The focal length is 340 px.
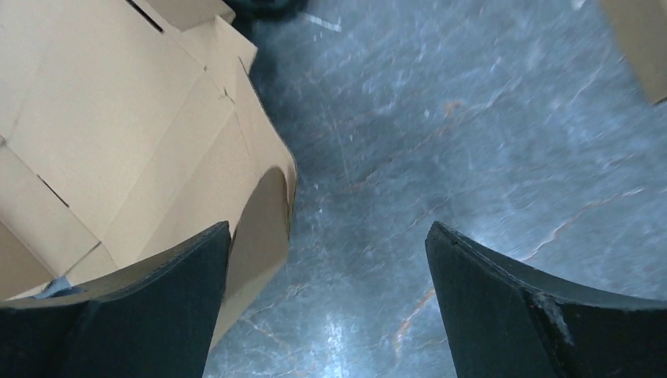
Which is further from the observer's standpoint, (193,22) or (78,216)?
(78,216)

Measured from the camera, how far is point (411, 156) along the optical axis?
307 millimetres

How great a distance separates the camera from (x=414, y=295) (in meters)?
0.30

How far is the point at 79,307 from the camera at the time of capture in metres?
0.06

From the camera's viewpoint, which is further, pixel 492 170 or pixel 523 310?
pixel 492 170

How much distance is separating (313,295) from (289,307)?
2.8 centimetres

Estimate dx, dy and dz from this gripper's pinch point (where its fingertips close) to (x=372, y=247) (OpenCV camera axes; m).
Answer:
(0.039, 0.036, 0.163)

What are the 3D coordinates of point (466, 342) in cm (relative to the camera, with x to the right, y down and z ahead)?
(4.2, 4.8, 10.6)

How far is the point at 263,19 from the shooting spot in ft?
1.20

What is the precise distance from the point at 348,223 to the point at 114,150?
27.2 centimetres

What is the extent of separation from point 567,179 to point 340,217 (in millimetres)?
191

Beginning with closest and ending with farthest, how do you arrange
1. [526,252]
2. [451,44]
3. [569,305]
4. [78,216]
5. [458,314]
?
[569,305]
[458,314]
[526,252]
[451,44]
[78,216]

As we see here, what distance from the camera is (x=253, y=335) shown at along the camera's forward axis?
34.5 centimetres

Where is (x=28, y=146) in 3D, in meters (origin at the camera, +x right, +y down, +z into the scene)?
(-0.384, -0.056, 0.427)

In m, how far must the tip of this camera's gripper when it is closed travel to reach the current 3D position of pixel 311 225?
0.18

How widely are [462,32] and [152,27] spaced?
0.30 m

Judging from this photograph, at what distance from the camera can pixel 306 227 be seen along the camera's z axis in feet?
1.10

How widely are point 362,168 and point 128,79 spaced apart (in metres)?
0.27

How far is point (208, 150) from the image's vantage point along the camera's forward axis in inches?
13.62

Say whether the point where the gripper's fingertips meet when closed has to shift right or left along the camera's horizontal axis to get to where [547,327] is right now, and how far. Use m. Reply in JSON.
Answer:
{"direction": "right", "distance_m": 0.044}

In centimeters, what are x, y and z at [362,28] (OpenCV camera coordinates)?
(3.0, -15.7, 32.9)

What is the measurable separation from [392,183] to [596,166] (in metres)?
0.16

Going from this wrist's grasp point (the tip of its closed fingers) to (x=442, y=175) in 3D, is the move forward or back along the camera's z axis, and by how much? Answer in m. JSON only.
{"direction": "forward", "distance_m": 0.148}

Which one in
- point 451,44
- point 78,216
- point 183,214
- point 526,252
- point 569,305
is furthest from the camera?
point 78,216

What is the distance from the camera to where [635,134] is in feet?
0.84

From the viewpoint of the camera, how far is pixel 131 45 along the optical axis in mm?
353

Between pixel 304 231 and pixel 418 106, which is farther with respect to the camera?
pixel 304 231
